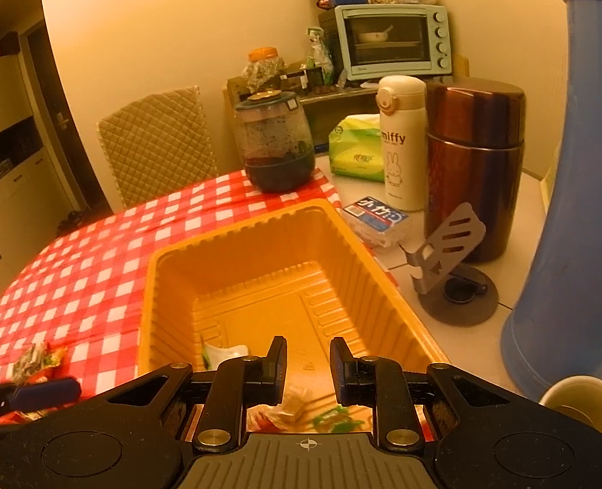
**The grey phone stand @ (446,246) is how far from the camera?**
27.4 cm

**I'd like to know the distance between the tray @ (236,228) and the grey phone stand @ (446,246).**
22.0 cm

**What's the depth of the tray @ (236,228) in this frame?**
35.3 cm

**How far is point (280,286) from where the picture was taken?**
35.8 cm

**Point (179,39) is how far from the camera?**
107.7 cm

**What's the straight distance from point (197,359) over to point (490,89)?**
38.9 cm

